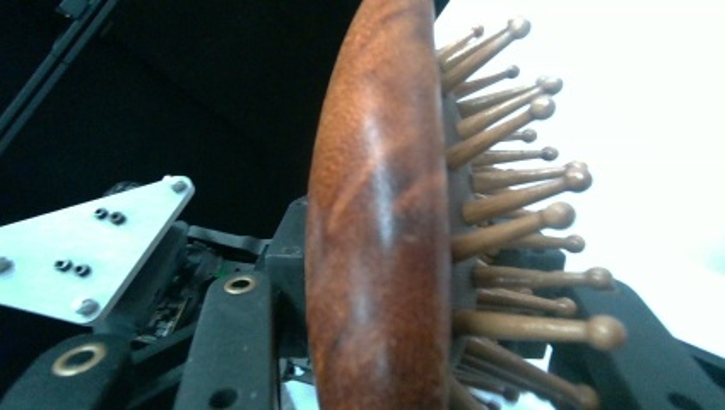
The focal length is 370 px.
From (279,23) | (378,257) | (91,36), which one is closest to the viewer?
(378,257)

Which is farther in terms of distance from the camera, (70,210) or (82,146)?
(82,146)

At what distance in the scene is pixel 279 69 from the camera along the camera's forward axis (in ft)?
3.686

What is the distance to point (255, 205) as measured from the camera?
4.103 feet

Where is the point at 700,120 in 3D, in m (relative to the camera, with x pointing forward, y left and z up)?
(0.227, -0.208, 0.052)

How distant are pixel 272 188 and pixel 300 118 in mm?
252

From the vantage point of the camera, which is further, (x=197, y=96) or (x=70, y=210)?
(x=197, y=96)

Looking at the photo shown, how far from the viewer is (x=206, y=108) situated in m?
1.061

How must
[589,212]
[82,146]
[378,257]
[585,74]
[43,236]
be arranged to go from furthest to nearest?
[82,146], [585,74], [589,212], [43,236], [378,257]

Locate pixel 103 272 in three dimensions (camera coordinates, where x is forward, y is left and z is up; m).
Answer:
(0.139, 0.097, -0.026)

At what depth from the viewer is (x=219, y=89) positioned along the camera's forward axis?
1.062 metres

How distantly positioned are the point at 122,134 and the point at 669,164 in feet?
3.687

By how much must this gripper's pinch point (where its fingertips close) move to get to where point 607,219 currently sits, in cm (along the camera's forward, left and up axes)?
(12.2, -14.7, -0.3)

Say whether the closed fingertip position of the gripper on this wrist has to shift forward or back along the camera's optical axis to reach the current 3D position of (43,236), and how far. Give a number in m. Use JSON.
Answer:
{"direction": "forward", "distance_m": 0.029}

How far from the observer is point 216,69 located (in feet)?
3.400

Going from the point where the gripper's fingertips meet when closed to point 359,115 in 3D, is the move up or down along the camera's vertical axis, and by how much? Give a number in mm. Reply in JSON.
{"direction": "up", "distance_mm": 21}

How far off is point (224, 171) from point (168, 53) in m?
0.359

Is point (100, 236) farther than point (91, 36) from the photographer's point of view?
No

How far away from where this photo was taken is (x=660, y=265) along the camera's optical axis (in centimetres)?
20.4

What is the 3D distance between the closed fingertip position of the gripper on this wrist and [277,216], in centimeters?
123.3

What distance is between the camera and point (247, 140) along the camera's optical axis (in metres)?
1.157

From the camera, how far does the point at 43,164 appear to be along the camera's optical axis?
90.8 cm

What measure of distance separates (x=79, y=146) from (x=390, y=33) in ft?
3.730

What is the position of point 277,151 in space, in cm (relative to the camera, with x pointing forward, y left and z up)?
(121.9, 27.5, 17.5)

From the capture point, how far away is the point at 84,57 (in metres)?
0.867

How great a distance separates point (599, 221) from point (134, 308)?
26.5cm
